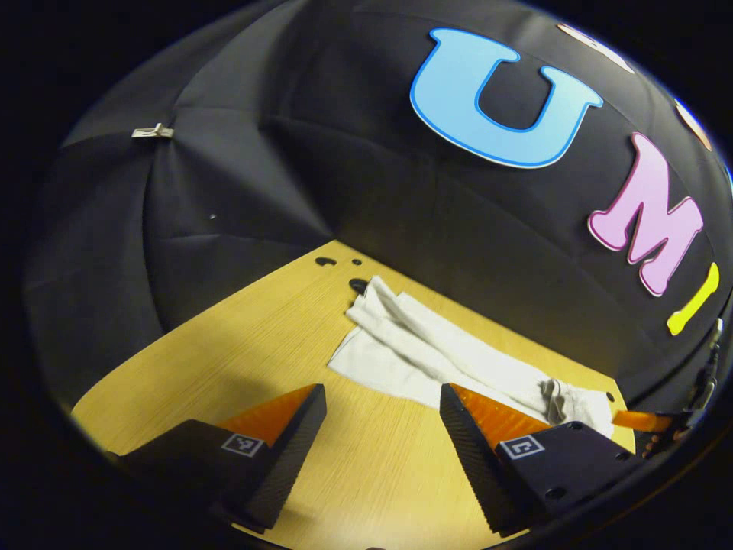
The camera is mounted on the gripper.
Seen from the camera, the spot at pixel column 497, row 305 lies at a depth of 51 centimeters.
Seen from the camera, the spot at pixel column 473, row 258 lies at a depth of 46 centimeters.
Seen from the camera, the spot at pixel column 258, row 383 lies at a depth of 22 centimeters.
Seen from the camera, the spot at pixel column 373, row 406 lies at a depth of 25 centimeters.
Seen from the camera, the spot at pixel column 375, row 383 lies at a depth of 28 centimeters.
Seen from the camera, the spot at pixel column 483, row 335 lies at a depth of 47 centimeters.
